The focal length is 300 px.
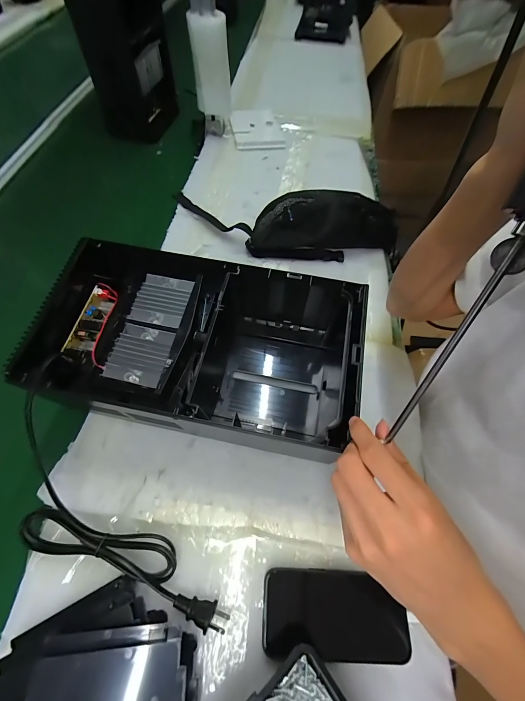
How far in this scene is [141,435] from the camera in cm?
40.8

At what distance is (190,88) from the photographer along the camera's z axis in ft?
3.007

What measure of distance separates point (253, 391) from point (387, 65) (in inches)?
74.19

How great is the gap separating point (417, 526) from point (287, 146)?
0.930 meters

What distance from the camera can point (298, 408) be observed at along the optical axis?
41.6 cm

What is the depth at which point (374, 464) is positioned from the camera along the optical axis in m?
0.203

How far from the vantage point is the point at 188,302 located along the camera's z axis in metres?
0.340

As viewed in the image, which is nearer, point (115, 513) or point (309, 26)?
point (115, 513)

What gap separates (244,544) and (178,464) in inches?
4.89

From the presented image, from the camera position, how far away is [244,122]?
32.28 inches

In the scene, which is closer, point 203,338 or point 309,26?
point 203,338

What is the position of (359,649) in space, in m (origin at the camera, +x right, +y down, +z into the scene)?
(0.097, 0.299, 0.300)

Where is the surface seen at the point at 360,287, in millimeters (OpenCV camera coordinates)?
(114, -74, 349)

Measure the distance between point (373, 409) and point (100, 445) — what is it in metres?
0.375

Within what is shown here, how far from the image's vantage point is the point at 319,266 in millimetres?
559

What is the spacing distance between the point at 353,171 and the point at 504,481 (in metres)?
0.775

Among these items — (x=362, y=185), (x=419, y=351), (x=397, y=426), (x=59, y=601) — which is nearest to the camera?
(x=397, y=426)

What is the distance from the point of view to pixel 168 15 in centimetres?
71.6

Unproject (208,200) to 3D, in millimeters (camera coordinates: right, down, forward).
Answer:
(-115, -318, 636)

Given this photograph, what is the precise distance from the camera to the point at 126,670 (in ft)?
0.858

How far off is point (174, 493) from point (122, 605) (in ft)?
0.355

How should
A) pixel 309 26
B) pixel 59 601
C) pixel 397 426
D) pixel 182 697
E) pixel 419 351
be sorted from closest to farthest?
pixel 397 426 → pixel 182 697 → pixel 59 601 → pixel 419 351 → pixel 309 26

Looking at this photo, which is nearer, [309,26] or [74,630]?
[74,630]
